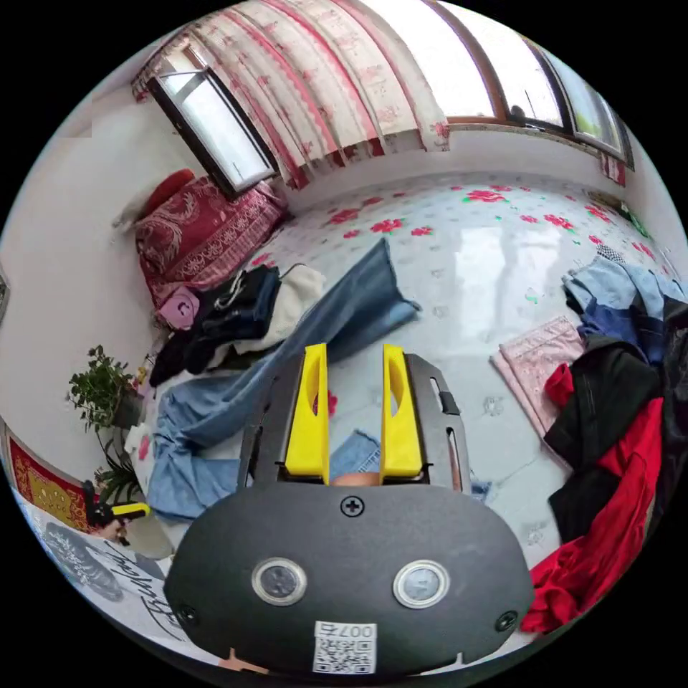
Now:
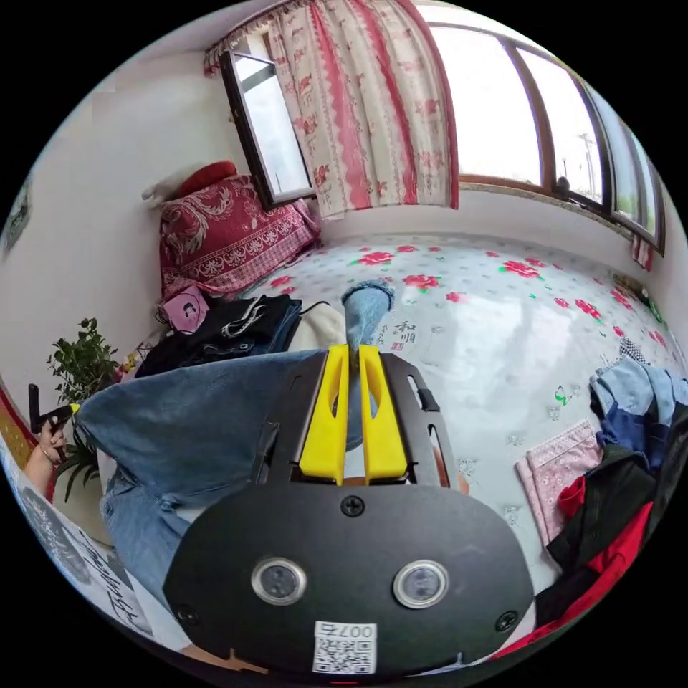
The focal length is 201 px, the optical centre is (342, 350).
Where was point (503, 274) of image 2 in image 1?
[467, 203]
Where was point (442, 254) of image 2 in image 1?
[406, 198]
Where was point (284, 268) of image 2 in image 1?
[261, 247]
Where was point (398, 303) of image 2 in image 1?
[368, 249]
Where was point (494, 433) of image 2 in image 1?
[465, 335]
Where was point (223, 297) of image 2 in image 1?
[211, 288]
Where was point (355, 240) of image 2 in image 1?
[323, 205]
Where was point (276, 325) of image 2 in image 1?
[259, 290]
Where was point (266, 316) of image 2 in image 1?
[248, 285]
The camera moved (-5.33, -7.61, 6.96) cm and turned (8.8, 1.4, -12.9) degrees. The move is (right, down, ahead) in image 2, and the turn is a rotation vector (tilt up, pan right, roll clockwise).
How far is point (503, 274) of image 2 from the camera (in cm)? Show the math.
Same point in image 1: (467, 203)
Lens distortion: too large to triangulate
Depth by eye ≈ 70.7 cm
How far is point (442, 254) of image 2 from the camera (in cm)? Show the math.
Same point in image 1: (406, 198)
Lens distortion: too large to triangulate
Depth by eye ≈ 96.9 cm
